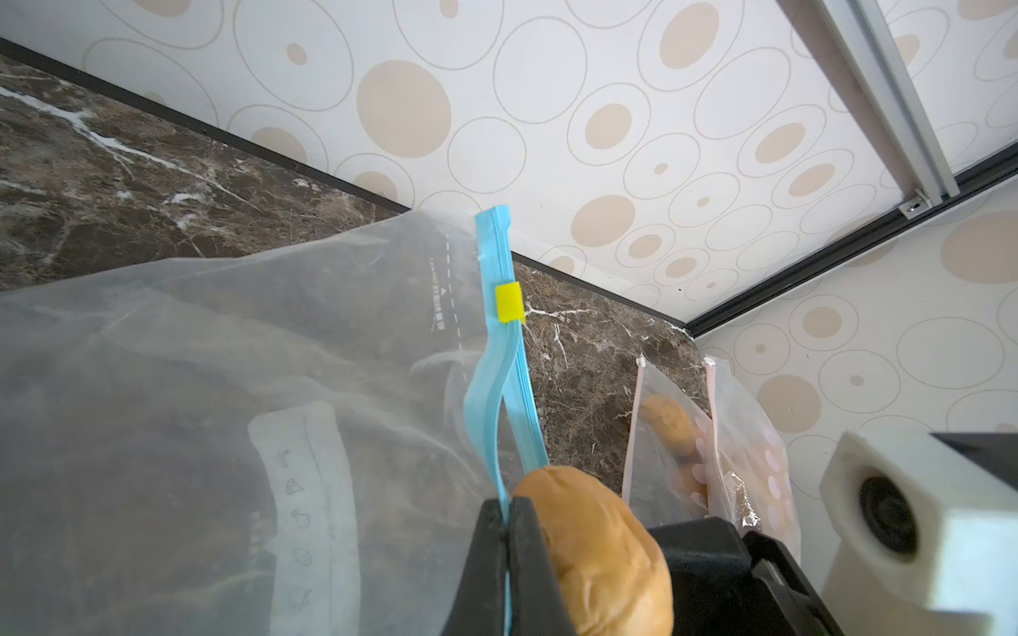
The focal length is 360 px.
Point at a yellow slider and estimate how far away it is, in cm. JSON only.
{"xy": [509, 302], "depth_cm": 12.8}
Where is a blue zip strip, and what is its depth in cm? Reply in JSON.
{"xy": [496, 352], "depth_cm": 12.8}
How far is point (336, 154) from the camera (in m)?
0.440
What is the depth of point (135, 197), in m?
0.301
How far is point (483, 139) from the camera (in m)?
0.450
